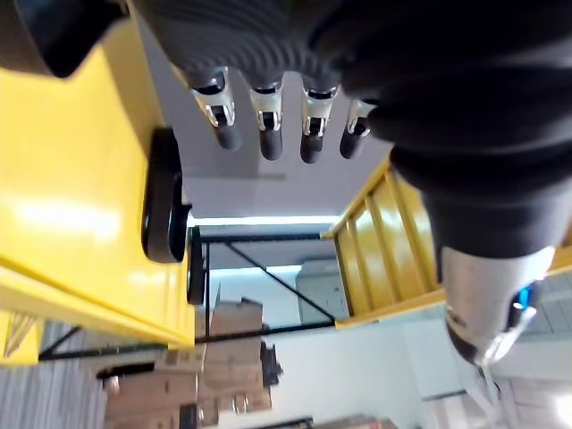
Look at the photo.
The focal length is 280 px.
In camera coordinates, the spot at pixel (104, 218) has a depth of 35.0cm.
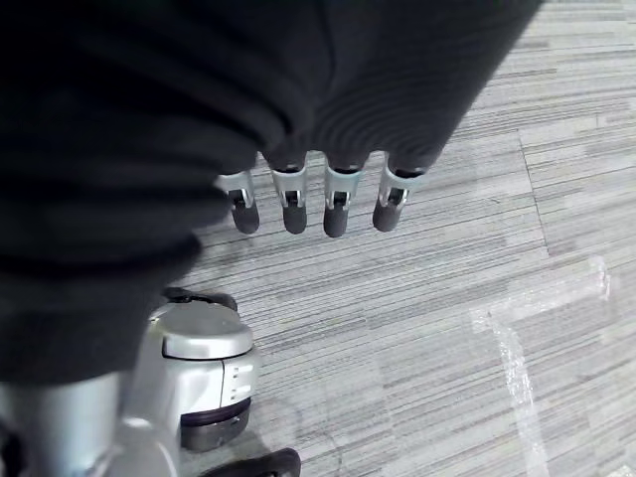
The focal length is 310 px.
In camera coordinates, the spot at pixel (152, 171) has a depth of 6.9cm.
